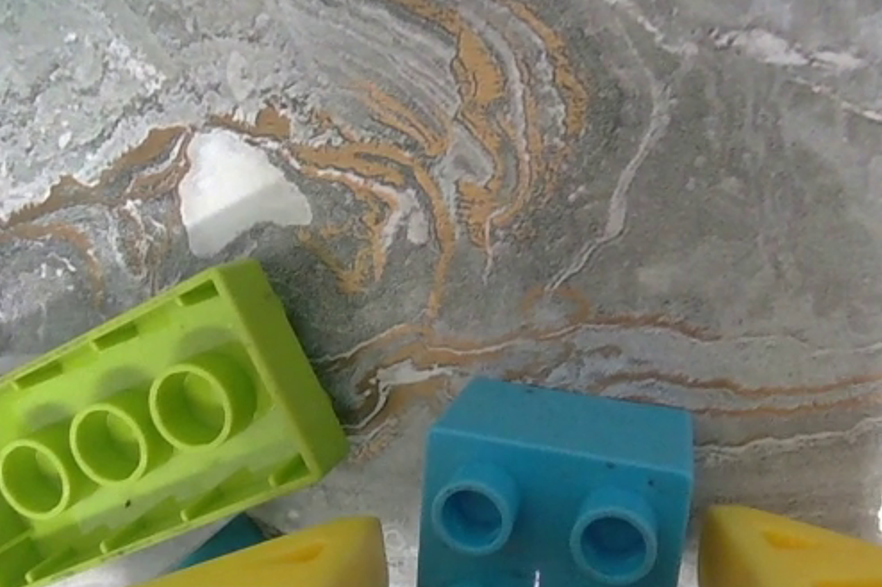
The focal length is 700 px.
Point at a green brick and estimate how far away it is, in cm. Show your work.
Pixel: (184, 414)
Edge pixels: (79, 338), (180, 531)
Span in the image = sqrt((180 - 79)^2 + (531 - 338)^2) = 218 px
Real span ≈ 3.1 cm
Depth = focal length * real span / span in the image = 700 * 3.1 / 218 = 10.0 cm
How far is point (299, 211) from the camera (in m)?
0.101
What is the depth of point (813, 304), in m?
0.089
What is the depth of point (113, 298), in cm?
11.1
